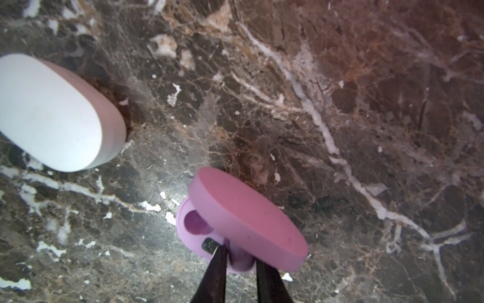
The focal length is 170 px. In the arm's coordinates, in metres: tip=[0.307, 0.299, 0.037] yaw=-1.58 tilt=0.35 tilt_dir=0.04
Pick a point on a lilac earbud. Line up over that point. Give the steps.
Lilac earbud: pixel (241, 264)
Where the gripper would land: (238, 254)
Offset right in the image ≈ 0.002 m
Offset up in the image ≈ -0.003 m
Image right, in the arm's axes = (cos(yaw), sin(yaw)) = (cos(-1.58), sin(-1.58)) = (-0.009, -1.000)
Image up, in the arm's axes = (-sin(yaw), cos(yaw)) = (1.000, -0.009)
Move = offset right * image right + offset up * image up = 0.002 * (-0.009, -1.000) + (-0.003) * (1.000, -0.009) = (-0.003, -0.002) m
New position = tip + move = (0.307, 0.299) + (-0.003, -0.002) = (0.304, 0.297) m
Length of the move = sqrt((-0.003)^2 + (-0.002)^2) = 0.004 m
Already lined up (within 0.02 m)? 0.004 < 0.02, so yes
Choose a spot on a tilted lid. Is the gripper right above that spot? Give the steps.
Tilted lid: pixel (246, 218)
Where the gripper would land: (238, 254)
Offset right in the image ≈ 0.004 m
Offset up in the image ≈ 0.034 m
Image right, in the arm's axes = (cos(yaw), sin(yaw)) = (cos(-1.58), sin(-1.58)) = (-0.009, -1.000)
Image up, in the arm's axes = (-sin(yaw), cos(yaw)) = (1.000, -0.009)
Move = offset right * image right + offset up * image up = 0.004 * (-0.009, -1.000) + 0.034 * (1.000, -0.009) = (0.034, -0.004) m
New position = tip + move = (0.307, 0.299) + (0.034, -0.004) = (0.341, 0.295) m
Length of the move = sqrt(0.034^2 + (-0.004)^2) = 0.034 m
Lined up (within 0.02 m)? 0.034 >= 0.02, so no
